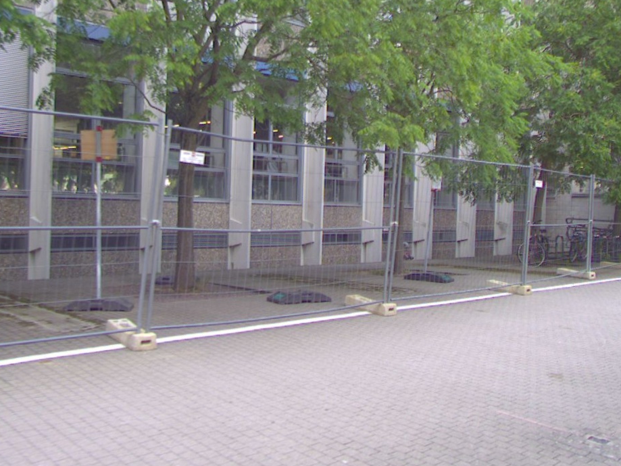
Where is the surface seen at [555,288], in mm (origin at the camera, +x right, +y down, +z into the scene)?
(4046, 882, 11587)

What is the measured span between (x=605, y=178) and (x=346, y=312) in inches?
365

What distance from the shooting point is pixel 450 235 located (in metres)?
25.4

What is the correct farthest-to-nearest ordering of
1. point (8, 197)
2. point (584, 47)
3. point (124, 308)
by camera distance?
1. point (584, 47)
2. point (8, 197)
3. point (124, 308)

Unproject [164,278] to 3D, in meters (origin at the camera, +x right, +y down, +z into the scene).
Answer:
(-2.37, 0.70, 10.75)

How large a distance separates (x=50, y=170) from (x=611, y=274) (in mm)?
11591

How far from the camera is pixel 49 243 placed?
527 inches

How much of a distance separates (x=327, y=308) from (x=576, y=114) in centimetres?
931

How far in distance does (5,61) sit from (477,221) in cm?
1721

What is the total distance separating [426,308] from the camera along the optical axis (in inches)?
348

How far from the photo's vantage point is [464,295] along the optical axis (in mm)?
10210

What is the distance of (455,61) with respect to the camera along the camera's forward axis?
851 centimetres

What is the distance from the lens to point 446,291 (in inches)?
414

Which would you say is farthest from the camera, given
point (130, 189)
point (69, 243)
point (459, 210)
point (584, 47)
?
point (459, 210)

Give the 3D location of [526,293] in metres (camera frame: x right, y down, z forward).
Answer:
(3.32, 0.90, 10.74)

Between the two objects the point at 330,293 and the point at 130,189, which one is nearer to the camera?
the point at 330,293

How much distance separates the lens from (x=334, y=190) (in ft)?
67.2

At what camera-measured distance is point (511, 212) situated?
26770mm

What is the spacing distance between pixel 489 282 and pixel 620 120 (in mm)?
5983

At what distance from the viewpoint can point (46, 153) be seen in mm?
13290

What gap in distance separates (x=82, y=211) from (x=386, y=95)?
790 centimetres

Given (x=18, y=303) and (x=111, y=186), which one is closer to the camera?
(x=18, y=303)

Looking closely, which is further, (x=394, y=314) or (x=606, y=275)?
(x=606, y=275)
